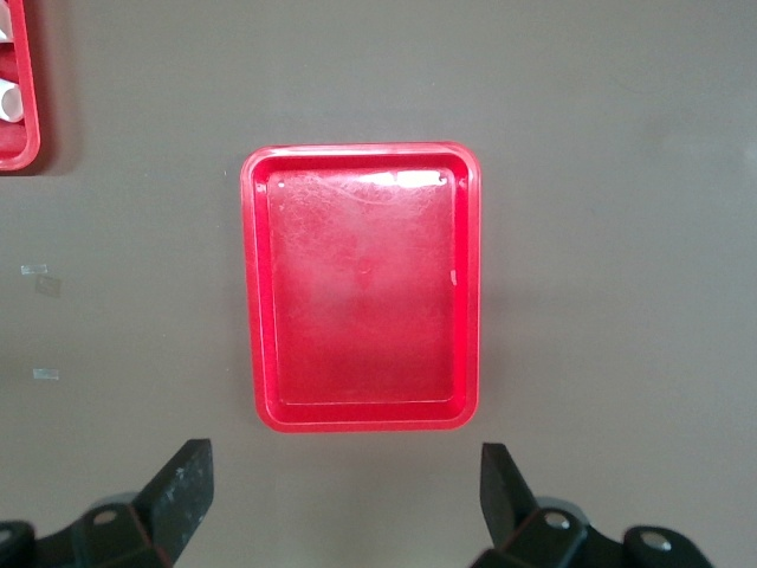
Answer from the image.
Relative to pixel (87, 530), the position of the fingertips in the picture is higher.
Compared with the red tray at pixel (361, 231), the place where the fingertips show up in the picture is lower.
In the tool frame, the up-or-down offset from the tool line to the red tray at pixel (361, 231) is 3.1 inches up.
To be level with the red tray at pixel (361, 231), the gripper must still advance 15.2 inches.
